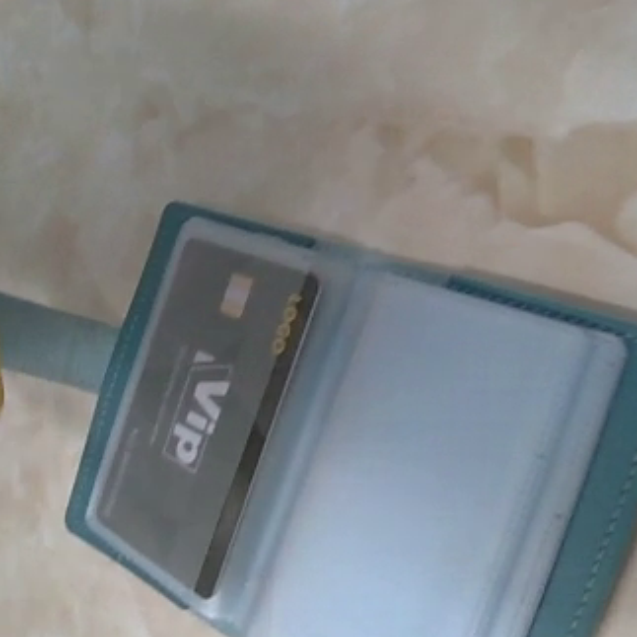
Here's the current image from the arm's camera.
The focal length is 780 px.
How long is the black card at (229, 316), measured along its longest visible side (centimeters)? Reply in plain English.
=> It comes to about 8.6 cm.
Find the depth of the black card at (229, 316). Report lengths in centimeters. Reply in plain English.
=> I'd estimate 20.3 cm.
